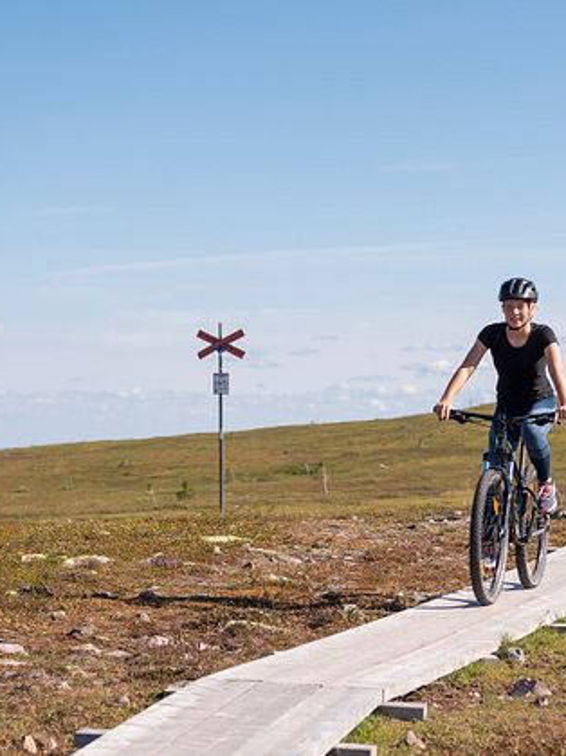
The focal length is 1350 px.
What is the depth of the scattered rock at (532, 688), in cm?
1031.2
